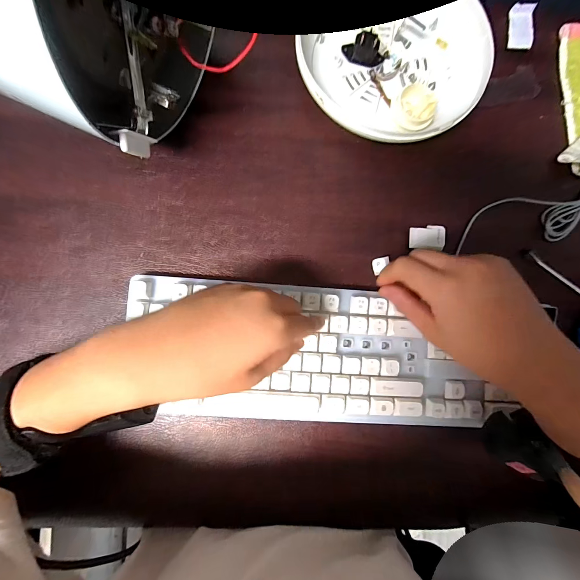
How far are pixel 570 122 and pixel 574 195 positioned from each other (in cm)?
8.7

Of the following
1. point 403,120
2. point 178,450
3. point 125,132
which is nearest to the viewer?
point 125,132

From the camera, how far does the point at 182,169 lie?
30.1 cm

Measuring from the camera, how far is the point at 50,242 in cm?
28.8

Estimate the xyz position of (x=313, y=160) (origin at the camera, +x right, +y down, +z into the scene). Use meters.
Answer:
(0.025, -0.141, 0.310)

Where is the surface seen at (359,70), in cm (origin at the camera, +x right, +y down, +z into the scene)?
(7.5, -23.9, 31.1)

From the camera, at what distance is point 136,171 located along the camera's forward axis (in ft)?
0.982

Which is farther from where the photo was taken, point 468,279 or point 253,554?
point 253,554

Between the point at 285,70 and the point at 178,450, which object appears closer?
the point at 178,450

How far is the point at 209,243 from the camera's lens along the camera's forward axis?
29.5 cm

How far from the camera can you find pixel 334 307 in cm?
27.1

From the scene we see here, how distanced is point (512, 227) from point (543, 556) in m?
0.444

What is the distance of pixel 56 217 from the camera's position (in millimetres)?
289

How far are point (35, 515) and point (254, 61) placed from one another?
0.500 meters

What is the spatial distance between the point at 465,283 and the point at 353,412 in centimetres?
15.5

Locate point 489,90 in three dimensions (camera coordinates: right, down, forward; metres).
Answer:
(0.236, -0.235, 0.337)

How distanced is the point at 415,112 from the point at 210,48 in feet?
0.758

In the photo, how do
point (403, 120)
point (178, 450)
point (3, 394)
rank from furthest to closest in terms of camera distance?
point (403, 120)
point (178, 450)
point (3, 394)

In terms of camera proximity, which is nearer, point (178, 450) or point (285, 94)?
point (178, 450)

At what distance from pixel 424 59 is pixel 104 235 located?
1.307ft

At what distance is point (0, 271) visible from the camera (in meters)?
0.282

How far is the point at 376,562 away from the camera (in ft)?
0.749

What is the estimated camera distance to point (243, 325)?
0.579 feet
